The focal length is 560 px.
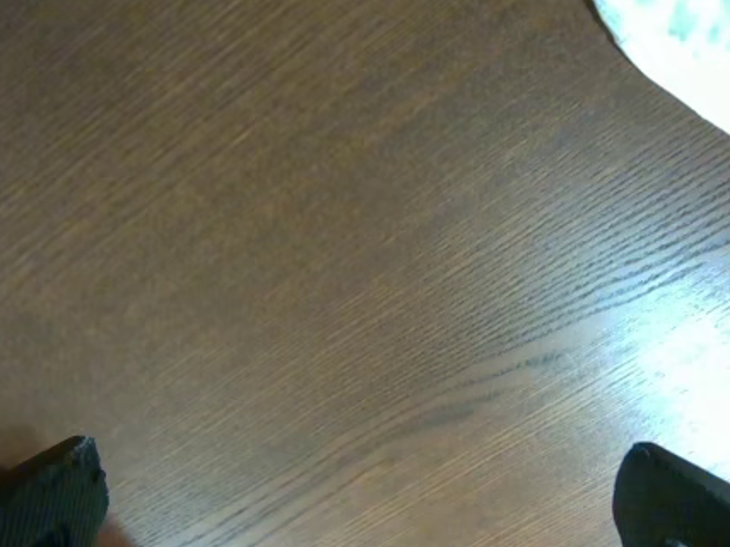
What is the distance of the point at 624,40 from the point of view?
0.228 metres

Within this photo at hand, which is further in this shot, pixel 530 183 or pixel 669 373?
pixel 669 373

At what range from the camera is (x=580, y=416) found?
0.914 feet

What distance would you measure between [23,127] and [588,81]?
0.245 metres

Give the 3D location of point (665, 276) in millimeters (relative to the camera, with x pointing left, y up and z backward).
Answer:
(-141, -1, -260)

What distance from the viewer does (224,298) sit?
0.259 meters

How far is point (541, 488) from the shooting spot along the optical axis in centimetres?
29.0

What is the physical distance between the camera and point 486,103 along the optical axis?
0.237 m

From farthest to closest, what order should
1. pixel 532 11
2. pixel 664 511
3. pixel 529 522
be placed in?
pixel 529 522 → pixel 532 11 → pixel 664 511

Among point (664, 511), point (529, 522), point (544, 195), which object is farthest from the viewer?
point (529, 522)

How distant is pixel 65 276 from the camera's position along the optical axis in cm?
25.5

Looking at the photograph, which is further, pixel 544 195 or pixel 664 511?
pixel 544 195

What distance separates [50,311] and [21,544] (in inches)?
8.41

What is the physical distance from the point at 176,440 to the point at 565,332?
198 millimetres

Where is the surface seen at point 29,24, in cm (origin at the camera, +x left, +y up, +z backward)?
(13.9, 10.3, -22.5)

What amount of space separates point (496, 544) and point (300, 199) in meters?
0.210

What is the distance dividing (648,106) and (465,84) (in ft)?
0.264

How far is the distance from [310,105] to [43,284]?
149 mm

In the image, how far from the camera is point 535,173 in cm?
24.5

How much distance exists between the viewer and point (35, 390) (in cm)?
27.0

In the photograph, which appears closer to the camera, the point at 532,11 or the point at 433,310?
the point at 532,11

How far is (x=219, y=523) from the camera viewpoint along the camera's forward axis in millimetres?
292

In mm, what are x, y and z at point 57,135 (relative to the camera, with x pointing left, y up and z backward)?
(134, 60, -237)
